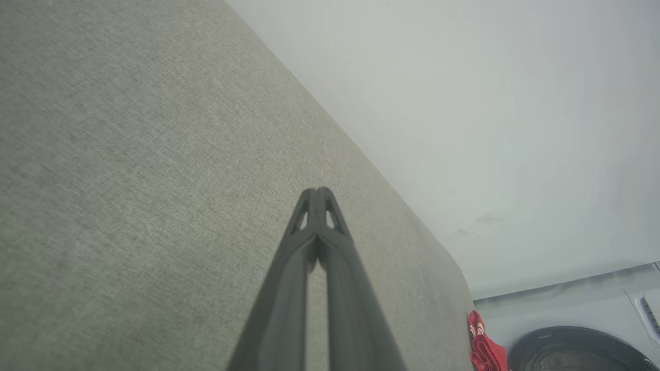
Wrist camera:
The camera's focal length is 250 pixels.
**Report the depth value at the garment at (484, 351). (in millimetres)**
The distance between the lens and the garment at (484, 351) is 450 millimeters.

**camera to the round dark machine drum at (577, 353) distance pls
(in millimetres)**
In this image, the depth of the round dark machine drum at (577, 353) is roughly 825 millimeters.

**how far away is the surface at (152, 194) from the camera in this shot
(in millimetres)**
The camera sees the surface at (152, 194) at a depth of 162 millimeters.

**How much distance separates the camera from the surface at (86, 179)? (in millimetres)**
The surface at (86, 179) sits 138 millimeters from the camera.

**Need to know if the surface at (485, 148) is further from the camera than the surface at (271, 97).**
yes

